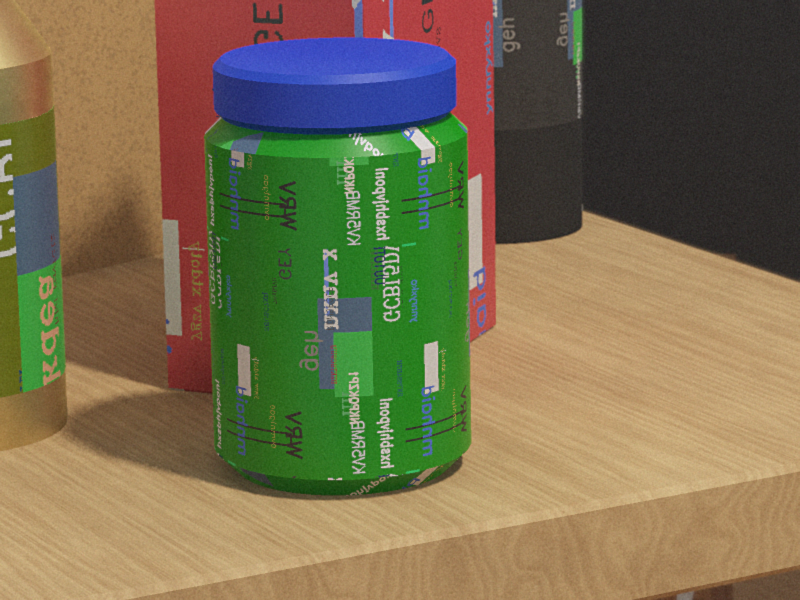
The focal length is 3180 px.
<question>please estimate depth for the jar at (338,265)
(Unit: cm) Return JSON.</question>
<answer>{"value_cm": 79.6}</answer>
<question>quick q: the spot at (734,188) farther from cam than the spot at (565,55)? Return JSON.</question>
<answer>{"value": true}</answer>
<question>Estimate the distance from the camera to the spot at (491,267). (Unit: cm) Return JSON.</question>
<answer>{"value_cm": 97.6}</answer>
